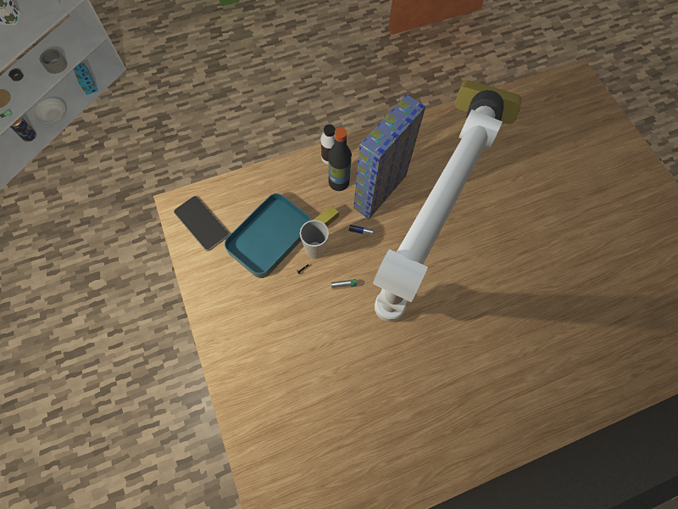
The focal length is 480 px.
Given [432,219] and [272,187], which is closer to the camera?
[432,219]

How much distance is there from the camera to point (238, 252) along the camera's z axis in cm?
127.4

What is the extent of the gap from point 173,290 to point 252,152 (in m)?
0.74

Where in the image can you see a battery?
(343, 283)

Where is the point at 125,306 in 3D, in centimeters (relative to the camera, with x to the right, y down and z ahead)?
(-87.5, 21.3, 195.7)

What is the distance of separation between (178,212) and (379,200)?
54.8 cm

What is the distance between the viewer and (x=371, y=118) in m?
2.33

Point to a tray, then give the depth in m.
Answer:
(267, 235), 1.294 m

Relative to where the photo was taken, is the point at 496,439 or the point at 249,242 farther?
the point at 249,242

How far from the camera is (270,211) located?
4.334ft

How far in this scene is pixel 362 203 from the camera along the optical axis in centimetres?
126.8

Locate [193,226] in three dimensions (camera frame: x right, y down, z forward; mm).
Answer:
(-393, -74, 1294)

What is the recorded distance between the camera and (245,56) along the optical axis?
2.46 metres

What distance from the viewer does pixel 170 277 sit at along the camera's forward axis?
2.01m

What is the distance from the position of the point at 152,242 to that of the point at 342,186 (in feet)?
3.62

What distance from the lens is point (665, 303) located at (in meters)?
1.25

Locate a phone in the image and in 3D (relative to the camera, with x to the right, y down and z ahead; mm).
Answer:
(201, 223), at (-373, -84, 1298)

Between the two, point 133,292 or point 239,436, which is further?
point 133,292

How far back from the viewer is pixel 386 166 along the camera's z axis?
1126mm

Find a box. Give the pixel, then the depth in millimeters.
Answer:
(386, 155), 1074 millimeters

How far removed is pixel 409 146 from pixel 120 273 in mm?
1407
